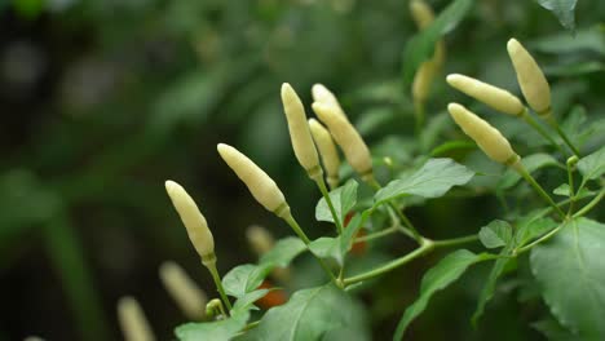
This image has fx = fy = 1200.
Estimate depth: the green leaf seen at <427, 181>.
41.8 centimetres

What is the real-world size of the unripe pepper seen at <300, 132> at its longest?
3.6 centimetres

